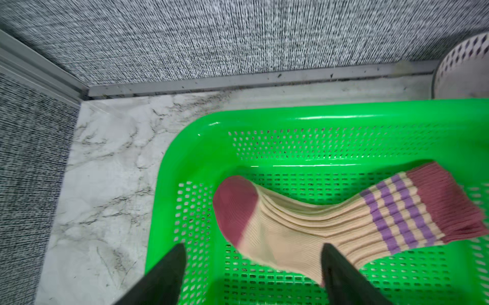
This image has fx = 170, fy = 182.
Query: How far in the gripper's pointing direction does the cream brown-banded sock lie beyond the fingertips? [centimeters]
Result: About 9.4cm.
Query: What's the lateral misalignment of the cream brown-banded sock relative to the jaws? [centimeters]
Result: Right 20.1cm.
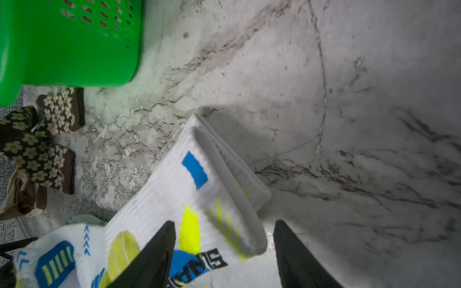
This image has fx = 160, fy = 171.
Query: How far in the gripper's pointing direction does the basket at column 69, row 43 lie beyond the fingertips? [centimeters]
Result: About 7.9cm.
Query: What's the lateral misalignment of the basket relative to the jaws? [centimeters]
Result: Left 12.2cm.
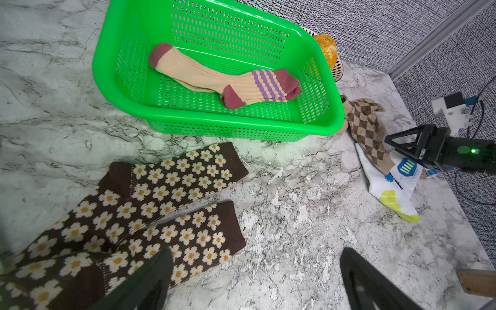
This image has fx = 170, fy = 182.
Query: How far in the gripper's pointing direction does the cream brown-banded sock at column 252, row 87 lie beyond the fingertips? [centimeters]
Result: About 32.7cm.
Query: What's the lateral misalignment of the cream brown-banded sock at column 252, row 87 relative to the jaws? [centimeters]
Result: Left 0.2cm.
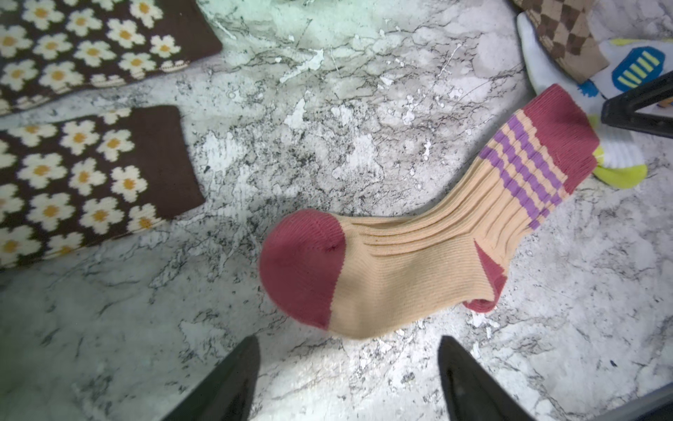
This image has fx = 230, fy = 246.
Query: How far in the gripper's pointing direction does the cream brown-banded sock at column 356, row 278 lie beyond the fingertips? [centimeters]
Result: About 6.8cm.
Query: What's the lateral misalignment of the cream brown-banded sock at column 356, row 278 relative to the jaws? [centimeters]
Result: Right 0.9cm.
